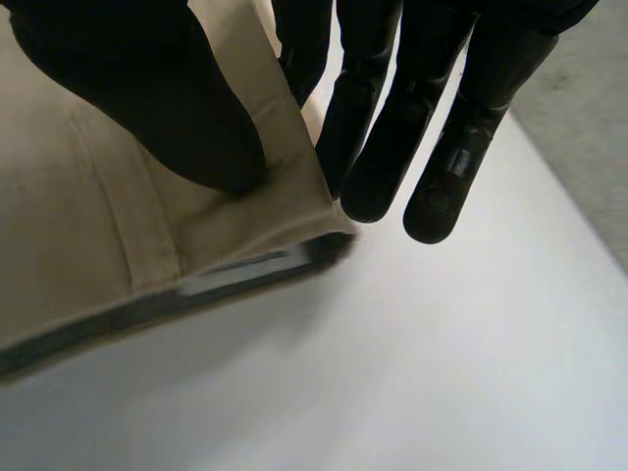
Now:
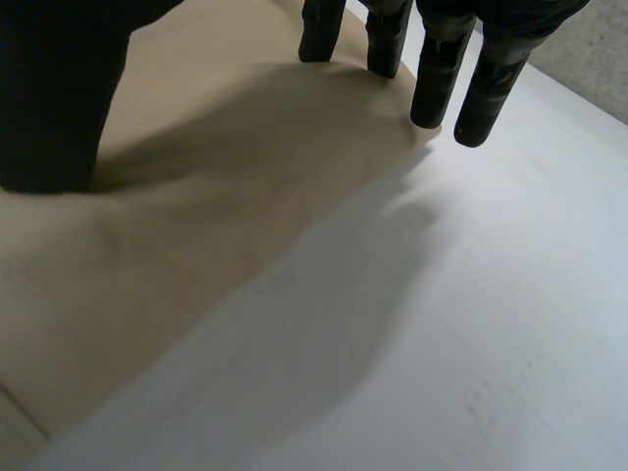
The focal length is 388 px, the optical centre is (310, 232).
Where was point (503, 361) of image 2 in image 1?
hidden
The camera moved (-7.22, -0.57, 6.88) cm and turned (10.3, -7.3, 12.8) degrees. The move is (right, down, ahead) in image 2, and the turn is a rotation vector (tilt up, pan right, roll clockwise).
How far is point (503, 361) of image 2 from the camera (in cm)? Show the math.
Same point in image 1: hidden, so can't triangulate
Depth ≈ 25.6 cm
